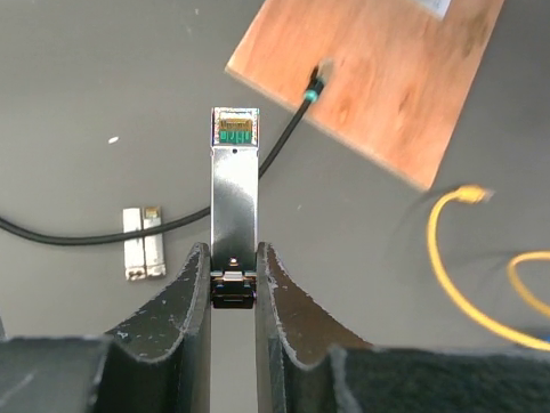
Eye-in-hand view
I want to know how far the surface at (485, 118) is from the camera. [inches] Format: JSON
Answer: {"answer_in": 18.5}
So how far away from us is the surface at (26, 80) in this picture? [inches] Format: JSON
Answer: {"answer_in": 13.6}
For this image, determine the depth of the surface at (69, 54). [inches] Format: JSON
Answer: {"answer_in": 14.1}
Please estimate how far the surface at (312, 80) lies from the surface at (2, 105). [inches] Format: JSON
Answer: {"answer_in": 10.2}
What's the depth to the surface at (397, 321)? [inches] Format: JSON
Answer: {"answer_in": 16.2}
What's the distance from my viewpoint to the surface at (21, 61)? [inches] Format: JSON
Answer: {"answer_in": 13.7}
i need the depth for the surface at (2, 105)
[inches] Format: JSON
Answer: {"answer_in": 13.3}
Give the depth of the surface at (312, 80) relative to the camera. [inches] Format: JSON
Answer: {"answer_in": 15.8}
